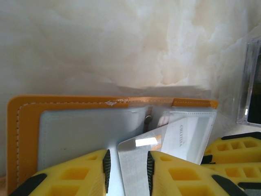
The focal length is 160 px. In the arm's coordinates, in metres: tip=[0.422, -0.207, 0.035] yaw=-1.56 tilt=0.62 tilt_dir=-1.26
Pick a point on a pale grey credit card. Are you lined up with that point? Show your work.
Pale grey credit card: at (133, 163)
Spot straight below the gripper: (125, 154)
Gap right in the image ≈ 0.005 m
Gap up in the image ≈ -0.009 m
Image right, in the arm's axes = (cos(yaw), sin(yaw)) = (cos(-1.56), sin(-1.56)) = (0.011, -1.000)
Image up, in the arm's axes = (-sin(yaw), cos(yaw)) = (1.000, 0.011)
Move = gap right × image right + gap up × image up = 0.005 × (0.011, -1.000) + (-0.009) × (1.000, 0.011) = (-0.009, -0.005) m
Goal = tip + move = (0.422, -0.207) + (-0.009, -0.005) = (0.413, -0.212) m
Length of the move = √((-0.009)² + (-0.005)²) = 0.010 m
Lined up (within 0.02 m)? 0.010 < 0.02, so yes
